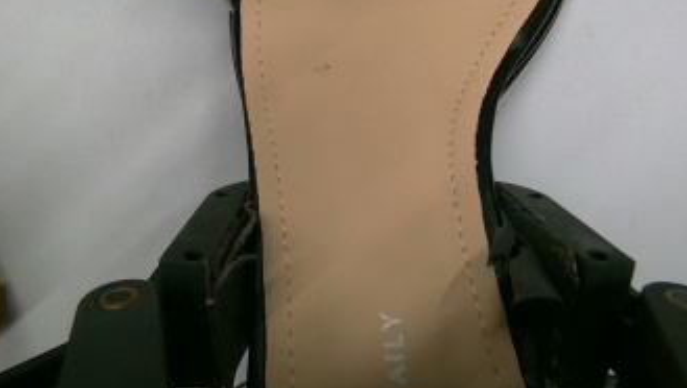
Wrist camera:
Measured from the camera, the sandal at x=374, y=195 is 85 millimetres away.
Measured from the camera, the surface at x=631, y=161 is 122 millimetres away.
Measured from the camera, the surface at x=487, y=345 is 76 millimetres away.
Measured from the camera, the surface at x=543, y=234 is 78 millimetres away.
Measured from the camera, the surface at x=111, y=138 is 124 millimetres away.
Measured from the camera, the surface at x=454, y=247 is 81 millimetres away.
